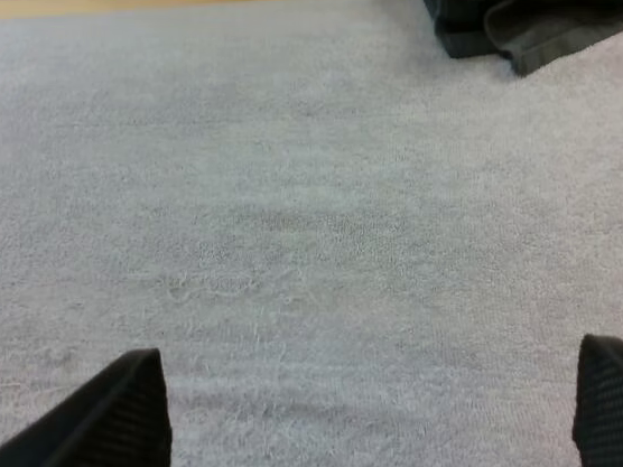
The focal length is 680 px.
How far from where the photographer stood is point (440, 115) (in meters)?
0.523

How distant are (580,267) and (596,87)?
184 millimetres

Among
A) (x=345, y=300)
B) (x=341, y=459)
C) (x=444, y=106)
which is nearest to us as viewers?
(x=341, y=459)

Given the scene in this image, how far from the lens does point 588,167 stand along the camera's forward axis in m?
0.458

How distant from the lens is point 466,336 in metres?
0.379

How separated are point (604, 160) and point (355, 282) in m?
0.193

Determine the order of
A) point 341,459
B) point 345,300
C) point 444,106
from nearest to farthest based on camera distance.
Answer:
1. point 341,459
2. point 345,300
3. point 444,106

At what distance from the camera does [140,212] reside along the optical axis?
500 mm

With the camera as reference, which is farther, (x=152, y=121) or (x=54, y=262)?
(x=152, y=121)

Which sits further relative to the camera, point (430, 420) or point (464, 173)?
point (464, 173)

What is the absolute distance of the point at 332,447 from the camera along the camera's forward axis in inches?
13.59

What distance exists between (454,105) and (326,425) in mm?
284

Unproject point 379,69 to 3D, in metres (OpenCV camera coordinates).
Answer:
(0.057, -0.138, 0.579)

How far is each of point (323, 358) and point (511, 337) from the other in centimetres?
10.5

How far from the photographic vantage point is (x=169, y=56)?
0.647 m

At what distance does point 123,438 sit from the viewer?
3.67 inches

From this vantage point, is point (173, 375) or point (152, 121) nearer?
point (173, 375)

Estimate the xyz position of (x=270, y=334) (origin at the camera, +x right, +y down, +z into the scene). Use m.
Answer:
(-0.024, 0.060, 0.402)

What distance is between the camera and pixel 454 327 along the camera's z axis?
385 millimetres

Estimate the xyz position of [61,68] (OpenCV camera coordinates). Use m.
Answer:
(-0.237, -0.156, 0.662)

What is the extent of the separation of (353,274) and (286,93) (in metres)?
0.214

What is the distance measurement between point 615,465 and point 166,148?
19.30 inches

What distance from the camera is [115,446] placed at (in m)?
0.091
